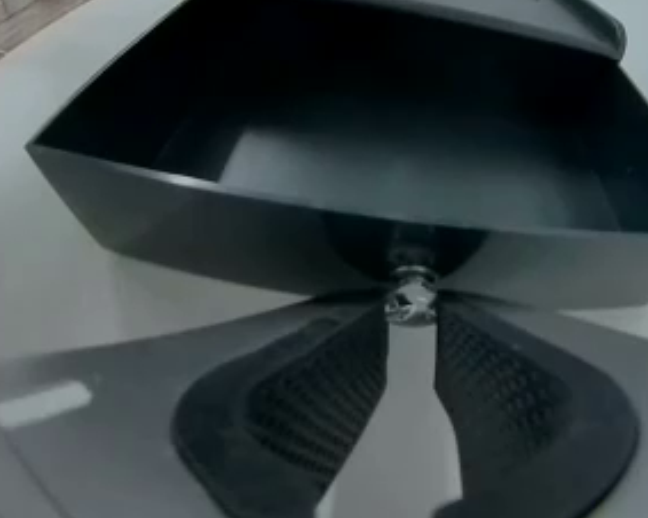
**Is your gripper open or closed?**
It looks nearly closed, with the finger tips close together around a small shiny piece.

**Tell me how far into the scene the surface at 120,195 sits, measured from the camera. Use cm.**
12.7 centimeters

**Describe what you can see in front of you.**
A large dark grey, open-topped container sits on a pale surface and looks empty. In the foreground are two black gripper pads with textured inner faces, meeting near a small shiny piece at the container's side. A bit of brownish flooring shows in the top left corner.

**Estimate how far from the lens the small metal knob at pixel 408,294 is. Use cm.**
11.1 centimeters

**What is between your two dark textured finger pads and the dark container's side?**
A small shiny metallic piece is between the tips of the pads, right next to the container's side.

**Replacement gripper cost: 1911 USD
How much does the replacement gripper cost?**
The replacement gripper costs 1911 USD.

